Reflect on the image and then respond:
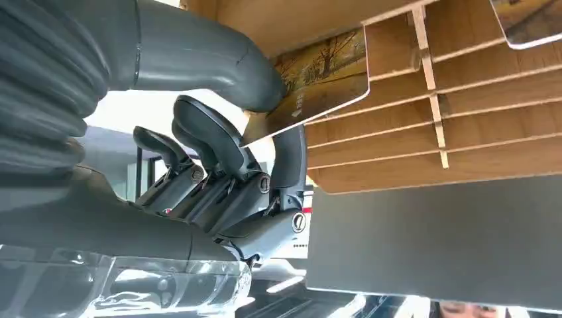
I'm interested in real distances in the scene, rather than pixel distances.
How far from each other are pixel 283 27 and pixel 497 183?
266mm

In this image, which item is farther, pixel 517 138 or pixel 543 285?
pixel 543 285

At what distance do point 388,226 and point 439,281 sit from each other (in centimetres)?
6.9

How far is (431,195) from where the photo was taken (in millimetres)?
304

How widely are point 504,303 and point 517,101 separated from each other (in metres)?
0.183

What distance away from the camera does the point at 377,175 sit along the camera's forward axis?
0.229 meters

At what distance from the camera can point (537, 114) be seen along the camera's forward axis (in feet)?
0.535

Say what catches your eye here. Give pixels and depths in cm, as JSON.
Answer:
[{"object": "card box", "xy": [464, 105], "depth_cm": 15.9}]

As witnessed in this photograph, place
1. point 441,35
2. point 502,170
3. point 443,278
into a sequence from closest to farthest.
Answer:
point 441,35 < point 502,170 < point 443,278

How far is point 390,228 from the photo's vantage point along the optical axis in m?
0.309

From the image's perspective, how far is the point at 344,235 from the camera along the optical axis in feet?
1.088

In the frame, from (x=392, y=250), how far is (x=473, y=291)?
75 millimetres

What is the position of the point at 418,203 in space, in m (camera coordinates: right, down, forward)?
(0.146, 0.046, 0.306)

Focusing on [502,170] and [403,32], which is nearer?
[403,32]

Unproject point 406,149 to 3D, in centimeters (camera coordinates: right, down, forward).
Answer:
(8.5, -0.8, 19.4)

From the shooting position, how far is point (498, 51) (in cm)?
13.6

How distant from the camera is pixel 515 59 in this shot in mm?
132

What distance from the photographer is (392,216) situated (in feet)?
1.029
